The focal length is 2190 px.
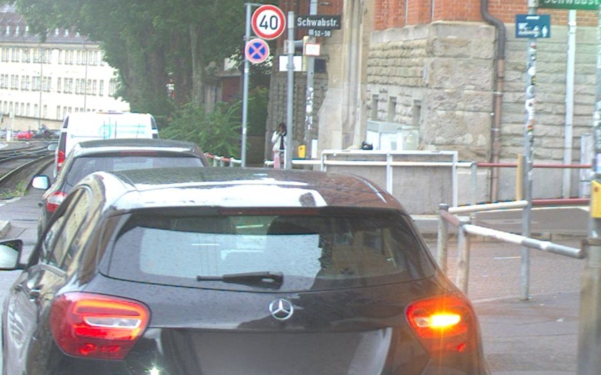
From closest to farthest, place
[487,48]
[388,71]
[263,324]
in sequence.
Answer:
1. [263,324]
2. [487,48]
3. [388,71]

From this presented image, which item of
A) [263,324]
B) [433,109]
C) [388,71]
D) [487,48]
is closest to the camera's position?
[263,324]

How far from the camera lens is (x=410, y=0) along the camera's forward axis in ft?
157

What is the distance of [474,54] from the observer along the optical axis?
3768cm

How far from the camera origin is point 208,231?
7684mm

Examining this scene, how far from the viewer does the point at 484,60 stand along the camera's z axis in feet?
124

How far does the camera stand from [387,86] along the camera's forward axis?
48.1 m

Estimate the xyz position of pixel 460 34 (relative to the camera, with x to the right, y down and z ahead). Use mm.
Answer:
(2757, -2620, 37645)

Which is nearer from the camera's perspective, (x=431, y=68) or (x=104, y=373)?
(x=104, y=373)

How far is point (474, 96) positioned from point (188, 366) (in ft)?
99.8

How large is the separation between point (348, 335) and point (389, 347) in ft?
0.58

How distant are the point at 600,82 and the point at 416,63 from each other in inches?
240

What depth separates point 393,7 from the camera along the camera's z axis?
157 ft

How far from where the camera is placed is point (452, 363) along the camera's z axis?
7.70 meters

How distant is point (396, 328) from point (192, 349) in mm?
710

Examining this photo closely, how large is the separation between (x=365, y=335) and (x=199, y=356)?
1.88 feet

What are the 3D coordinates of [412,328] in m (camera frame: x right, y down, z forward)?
(0.39, 0.49, 7.59)

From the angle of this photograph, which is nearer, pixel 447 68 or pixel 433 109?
pixel 447 68

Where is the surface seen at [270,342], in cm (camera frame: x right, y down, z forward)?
(-10, 53, 751)

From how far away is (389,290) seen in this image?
25.2 feet

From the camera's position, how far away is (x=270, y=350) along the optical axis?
294 inches

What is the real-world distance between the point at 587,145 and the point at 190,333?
3067 centimetres

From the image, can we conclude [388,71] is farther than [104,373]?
Yes
